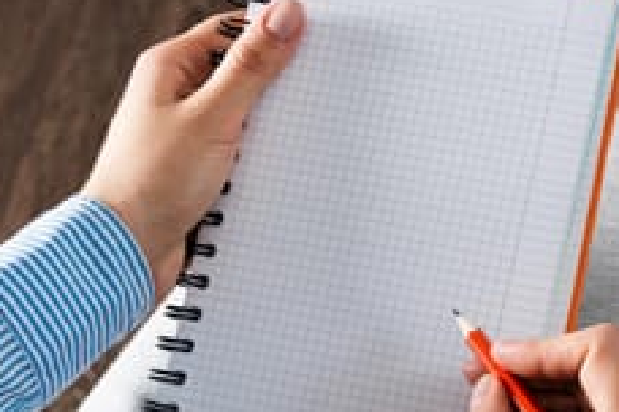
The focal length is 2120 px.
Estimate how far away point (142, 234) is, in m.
0.849
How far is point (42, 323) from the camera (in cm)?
82.1
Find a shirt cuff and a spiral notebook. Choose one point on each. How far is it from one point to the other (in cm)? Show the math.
Shirt cuff: at (66, 288), depth ≈ 83.0 cm
Spiral notebook: at (392, 212), depth ≈ 84.8 cm
Offset in the image plane ≈ 13.1 cm
Depth offset = 84.8 − 83.0 = 1.8 cm
Straight-line distance = √(offset in the image plane² + depth offset²) = √(13.1² + 1.8²) = 13.2 cm
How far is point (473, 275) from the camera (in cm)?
83.6
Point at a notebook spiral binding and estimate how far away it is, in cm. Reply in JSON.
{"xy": [213, 218], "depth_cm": 85.8}
